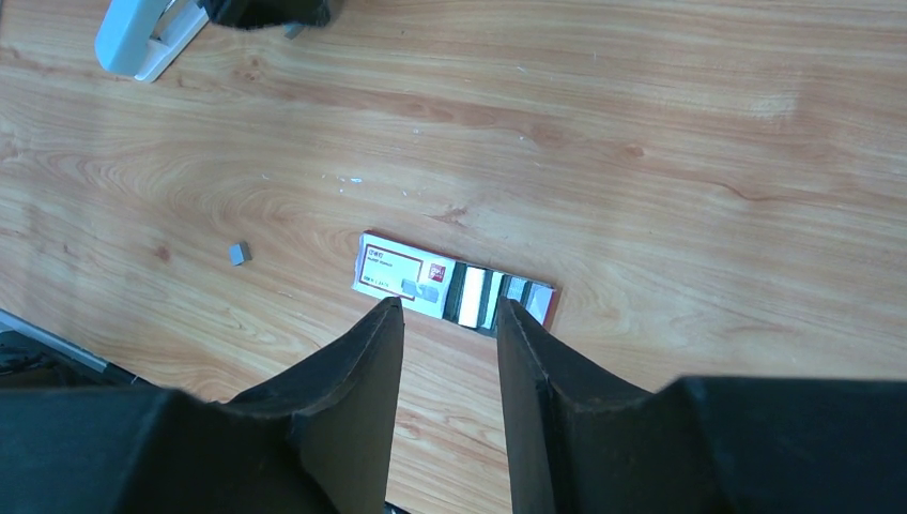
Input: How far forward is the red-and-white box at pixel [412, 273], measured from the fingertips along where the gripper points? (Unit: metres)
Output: ~0.093 m
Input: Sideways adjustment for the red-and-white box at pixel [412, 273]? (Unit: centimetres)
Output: left by 1.7 cm
